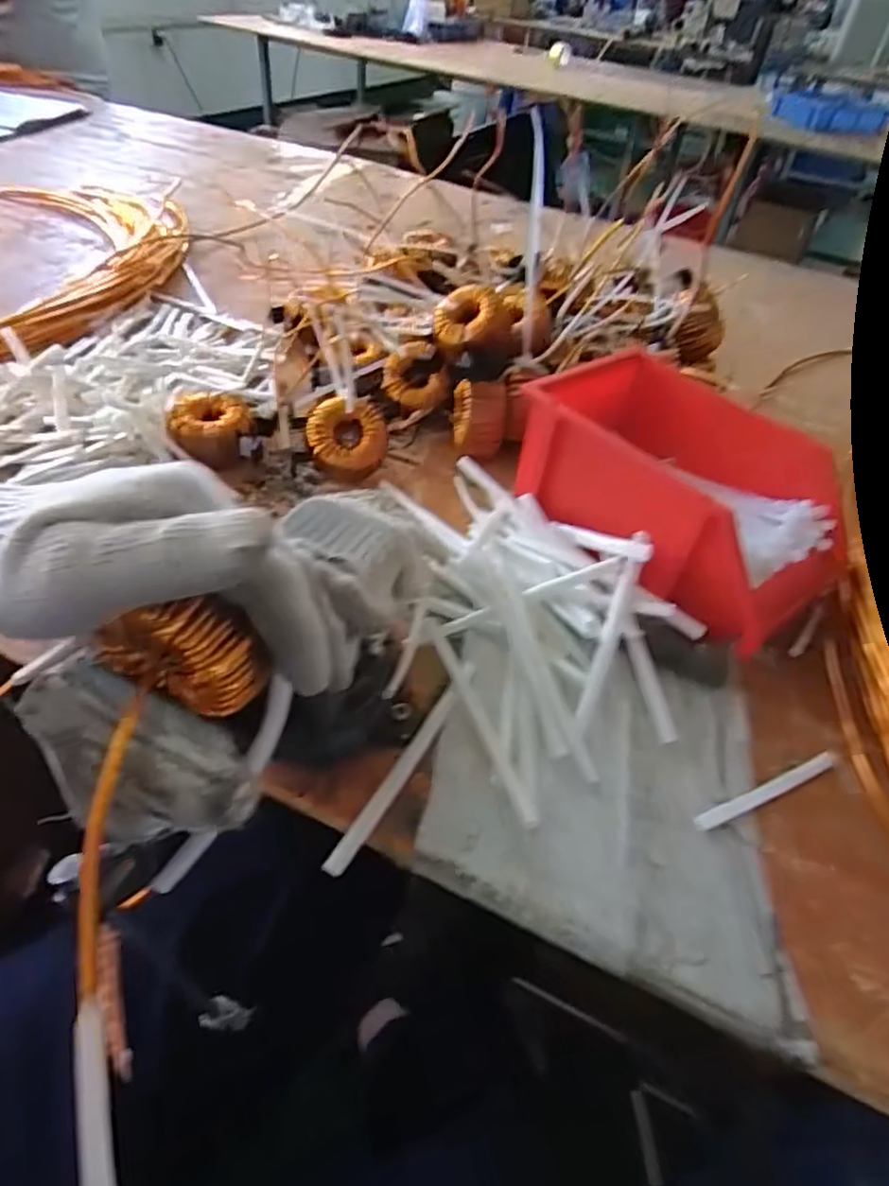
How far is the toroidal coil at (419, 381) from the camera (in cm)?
65.0
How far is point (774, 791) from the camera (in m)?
0.405
